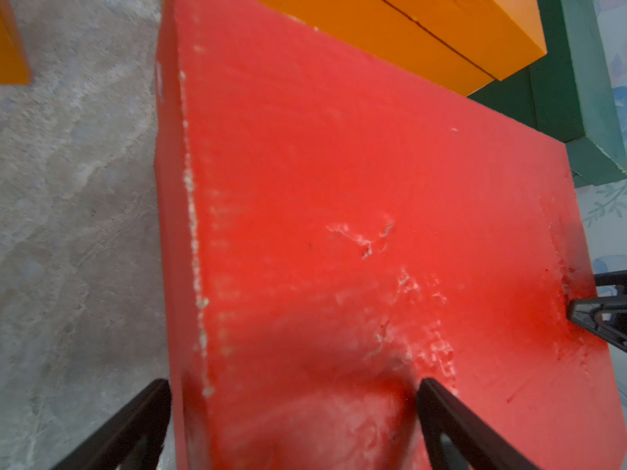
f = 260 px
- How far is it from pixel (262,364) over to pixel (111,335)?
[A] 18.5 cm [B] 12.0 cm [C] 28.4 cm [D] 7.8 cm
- [B] 12.0 cm
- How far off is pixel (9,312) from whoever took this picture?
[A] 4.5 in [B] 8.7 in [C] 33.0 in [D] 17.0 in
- [A] 4.5 in
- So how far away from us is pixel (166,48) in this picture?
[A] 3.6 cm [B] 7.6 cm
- [B] 7.6 cm
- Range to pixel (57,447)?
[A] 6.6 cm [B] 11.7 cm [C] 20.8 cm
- [B] 11.7 cm
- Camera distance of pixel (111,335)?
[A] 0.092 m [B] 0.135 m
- [B] 0.135 m
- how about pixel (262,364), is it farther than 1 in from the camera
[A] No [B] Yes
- [B] Yes
